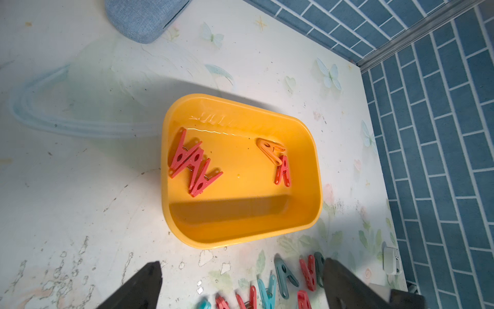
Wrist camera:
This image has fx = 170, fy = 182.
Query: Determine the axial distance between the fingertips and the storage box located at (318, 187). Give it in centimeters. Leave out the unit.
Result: 17.9
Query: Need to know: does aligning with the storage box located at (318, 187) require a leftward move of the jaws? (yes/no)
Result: no
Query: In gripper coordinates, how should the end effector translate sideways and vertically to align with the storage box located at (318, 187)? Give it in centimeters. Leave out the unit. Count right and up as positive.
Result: [12.8, -7.6]
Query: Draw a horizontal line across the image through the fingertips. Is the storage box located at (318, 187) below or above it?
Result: above
